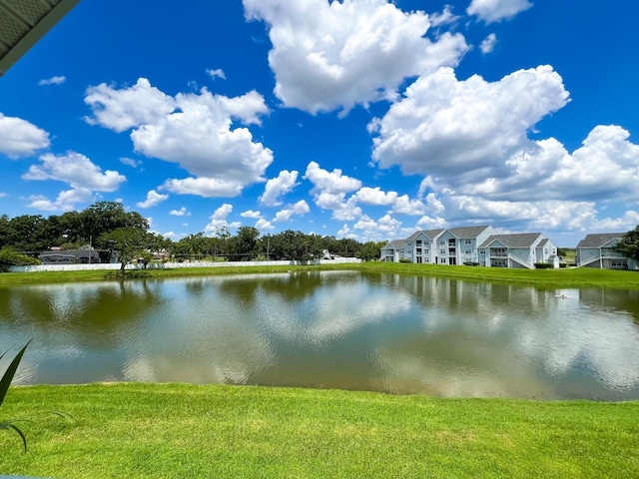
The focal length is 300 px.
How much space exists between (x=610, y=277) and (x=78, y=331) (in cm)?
4535

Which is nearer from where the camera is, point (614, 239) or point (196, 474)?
point (196, 474)

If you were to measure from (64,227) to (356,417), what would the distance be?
68.7 meters

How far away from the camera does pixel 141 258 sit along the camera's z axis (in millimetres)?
42344

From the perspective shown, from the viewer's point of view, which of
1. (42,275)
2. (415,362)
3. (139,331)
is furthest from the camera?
(42,275)

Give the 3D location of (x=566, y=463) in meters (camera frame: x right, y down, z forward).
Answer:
(3.64, 3.30, 4.45)

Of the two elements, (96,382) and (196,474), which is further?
(96,382)

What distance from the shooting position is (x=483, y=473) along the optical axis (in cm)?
416

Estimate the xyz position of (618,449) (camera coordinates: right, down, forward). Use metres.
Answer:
(4.74, 3.33, 4.78)

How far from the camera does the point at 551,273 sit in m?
35.3

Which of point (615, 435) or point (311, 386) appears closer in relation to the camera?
point (615, 435)

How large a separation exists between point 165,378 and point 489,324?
48.9 feet

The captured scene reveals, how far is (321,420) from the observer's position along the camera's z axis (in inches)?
220

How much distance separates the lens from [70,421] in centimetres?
537

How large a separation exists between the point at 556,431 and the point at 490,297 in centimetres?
2060

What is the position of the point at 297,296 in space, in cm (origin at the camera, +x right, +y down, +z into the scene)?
(-179, 457, 2403)

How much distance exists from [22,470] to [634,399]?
12.9 meters

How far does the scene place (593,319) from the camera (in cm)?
1641

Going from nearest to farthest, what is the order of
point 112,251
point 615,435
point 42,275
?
point 615,435 → point 42,275 → point 112,251

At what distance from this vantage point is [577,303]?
21.0 m

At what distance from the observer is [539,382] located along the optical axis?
9.05 metres

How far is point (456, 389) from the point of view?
856cm

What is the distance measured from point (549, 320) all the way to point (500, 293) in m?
9.77
